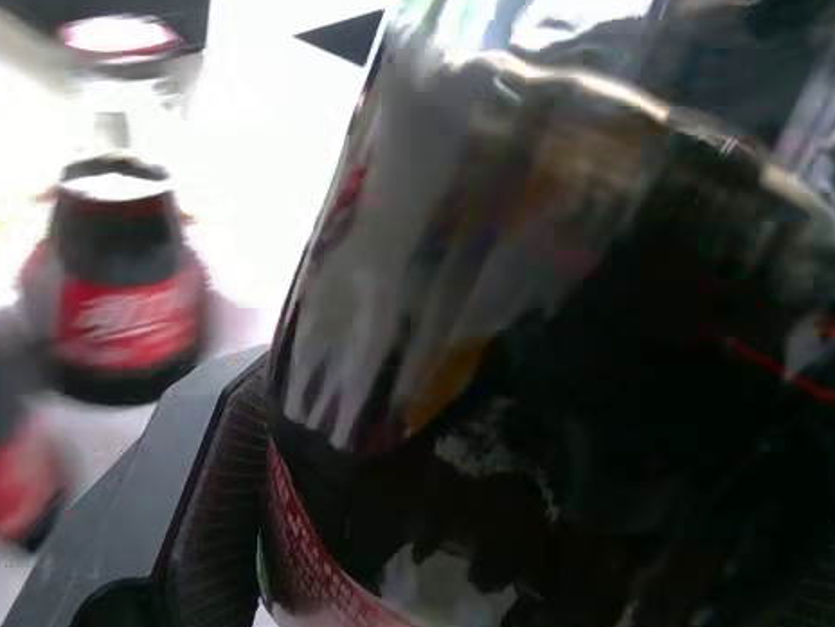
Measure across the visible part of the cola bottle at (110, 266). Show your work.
Physical size ≈ 12.4 cm
Endpoints: (84, 21), (126, 405)
Size in the image = sqrt((126 - 84)^2 + (405 - 21)^2) = 386 px
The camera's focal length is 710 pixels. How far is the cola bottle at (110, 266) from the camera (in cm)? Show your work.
Distance = focal length * physical size / size in the image = 710 * 12.4 / 386 = 22.8 cm
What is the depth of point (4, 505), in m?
0.187
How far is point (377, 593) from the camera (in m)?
0.060
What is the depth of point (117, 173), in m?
0.218
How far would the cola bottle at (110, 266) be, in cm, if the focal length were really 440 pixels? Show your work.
Distance = focal length * physical size / size in the image = 440 * 12.4 / 386 = 14.1 cm
